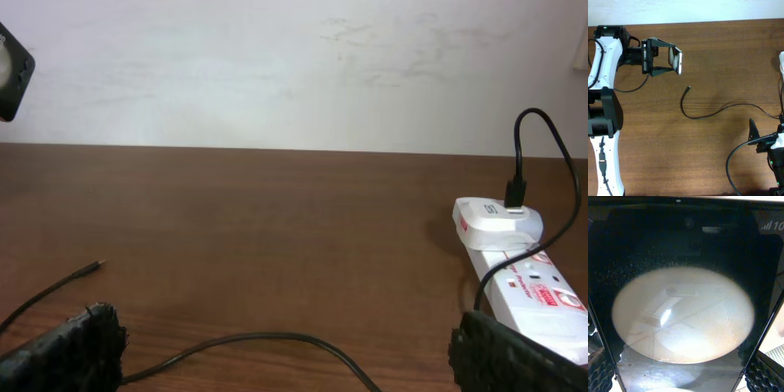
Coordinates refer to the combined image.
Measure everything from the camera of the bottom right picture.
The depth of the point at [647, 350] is 0.079 metres.
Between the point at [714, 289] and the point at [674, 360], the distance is 0.042 metres.
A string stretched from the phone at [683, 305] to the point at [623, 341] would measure 0.033 metres.
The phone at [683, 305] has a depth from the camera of 0.065 metres.
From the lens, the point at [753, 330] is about 0.072 metres away.
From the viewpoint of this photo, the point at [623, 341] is 0.076 metres away.
